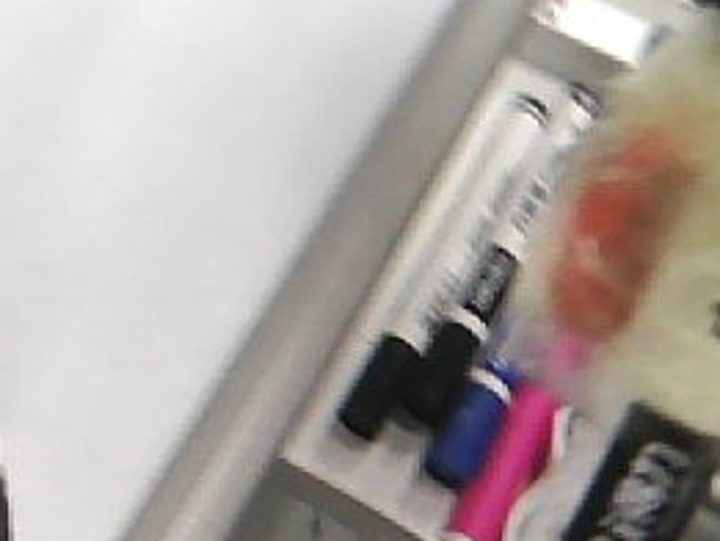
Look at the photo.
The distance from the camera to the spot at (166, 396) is 0.26 metres.
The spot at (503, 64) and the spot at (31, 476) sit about 0.15 metres from each other.
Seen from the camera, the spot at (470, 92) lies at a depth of 0.31 metres.
